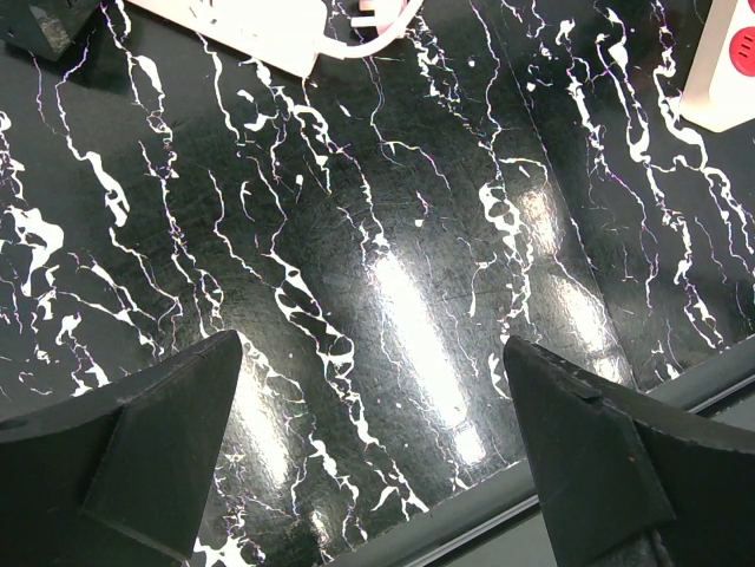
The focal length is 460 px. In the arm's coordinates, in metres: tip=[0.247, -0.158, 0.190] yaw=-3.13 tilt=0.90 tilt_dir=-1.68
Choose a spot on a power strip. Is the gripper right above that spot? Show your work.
Power strip: pixel (720, 91)
Spot straight below the gripper: (337, 321)
Gap right in the image ≈ 0.280 m
Gap up in the image ≈ 0.174 m
Image right, in the arm's axes = (cos(yaw), sin(yaw)) = (cos(-3.13), sin(-3.13)) = (-1.000, -0.012)
Image up, in the arm's axes = (-sin(yaw), cos(yaw)) = (0.012, -1.000)
Move = gap right × image right + gap up × image up = 0.280 × (-1.000, -0.012) + 0.174 × (0.012, -1.000) = (-0.278, -0.177) m
Goal = tip + move = (0.247, -0.158) + (-0.278, -0.177) = (-0.031, -0.335) m
Distance to move = √((-0.278)² + (-0.177)²) = 0.330 m
Lined up (within 0.02 m)? 0.330 ≥ 0.02, so no
